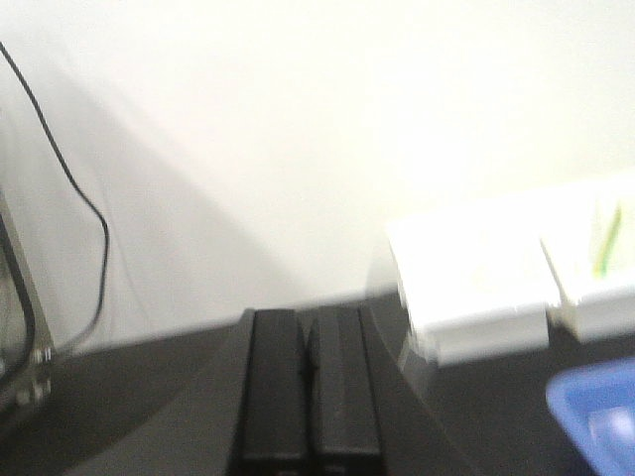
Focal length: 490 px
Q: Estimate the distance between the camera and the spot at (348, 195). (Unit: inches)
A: Approximately 31 in.
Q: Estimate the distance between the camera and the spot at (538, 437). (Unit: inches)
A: Approximately 16 in.
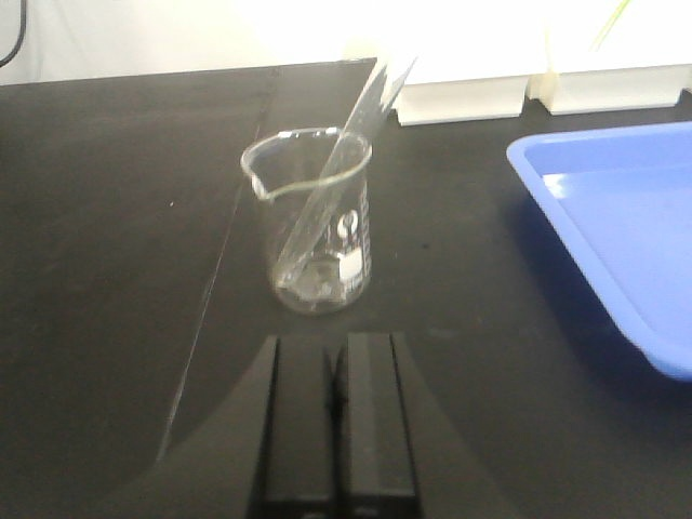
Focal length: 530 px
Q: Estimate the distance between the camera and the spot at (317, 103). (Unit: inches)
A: Approximately 26 in.
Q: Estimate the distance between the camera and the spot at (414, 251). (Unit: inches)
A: Approximately 15 in.
